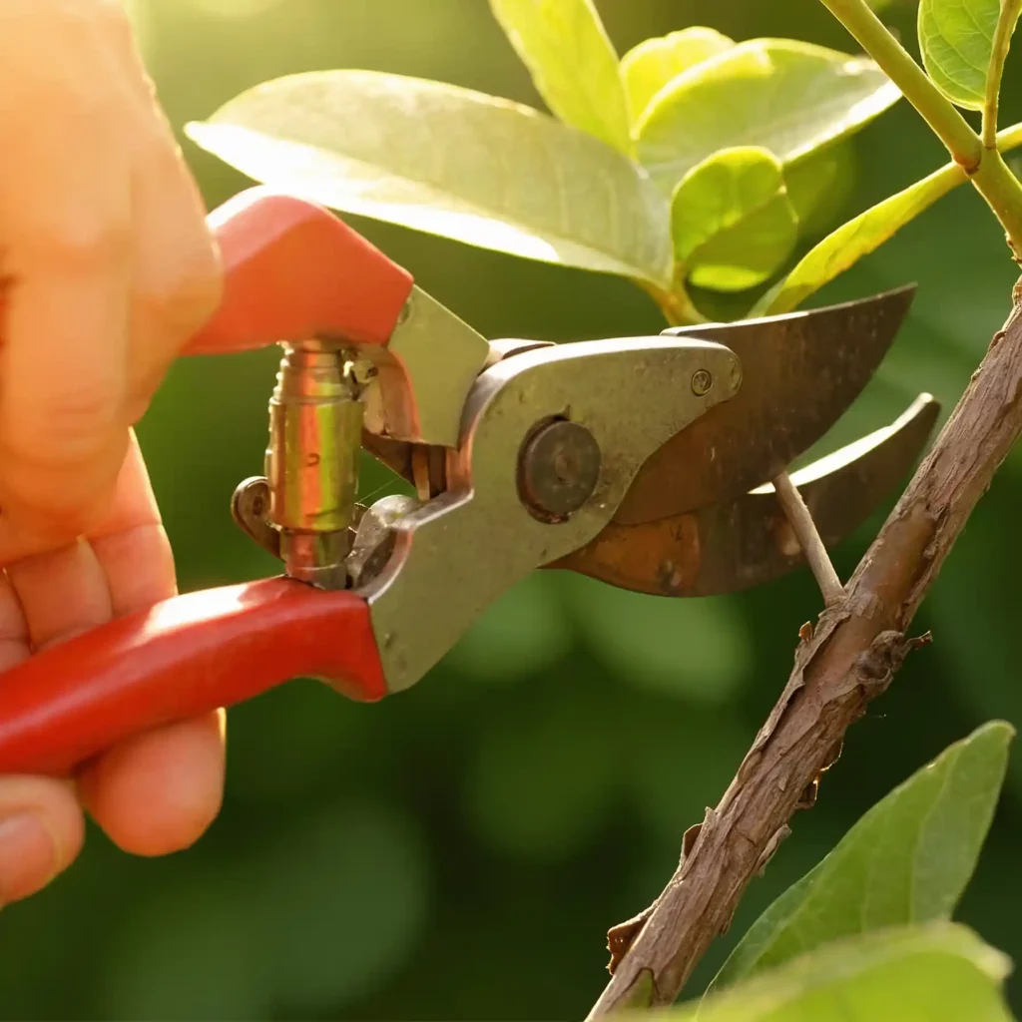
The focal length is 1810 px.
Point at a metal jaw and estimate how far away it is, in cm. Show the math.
Location: (491, 480)
Opposite edges: (377, 634), (690, 339)
Span in pixels = √((690 - 377)² + (634 - 339)²) = 430 px
Real span ≈ 6.4 cm
Distance = focal length × real span / span in pixels = 1810 × 6.4 / 430 = 26.9 cm
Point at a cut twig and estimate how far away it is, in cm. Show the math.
Location: (808, 539)
Opposite edges: (779, 474), (837, 601)
Span in pixels = √((837 - 779)² + (601 - 474)²) = 140 px
Real span ≈ 2.1 cm
Distance = focal length × real span / span in pixels = 1810 × 2.1 / 140 = 27.1 cm
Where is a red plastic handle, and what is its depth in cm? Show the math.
Location: (296, 277)
Opposite edges: (223, 264), (407, 295)
Span in pixels = √((407 - 223)² + (295 - 264)²) = 187 px
Real span ≈ 2.6 cm
Distance = focal length × real span / span in pixels = 1810 × 2.6 / 187 = 25.2 cm
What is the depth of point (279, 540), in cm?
27.4
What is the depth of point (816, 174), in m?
0.324
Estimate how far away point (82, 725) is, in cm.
25.0
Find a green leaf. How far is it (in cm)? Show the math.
Location: (449, 169)
Opposite edges: (196, 124), (666, 226)
Span in pixels = √((666 - 196)² + (226 - 124)²) = 481 px
Real span ≈ 7.3 cm
Distance = focal length × real span / span in pixels = 1810 × 7.3 / 481 = 27.5 cm
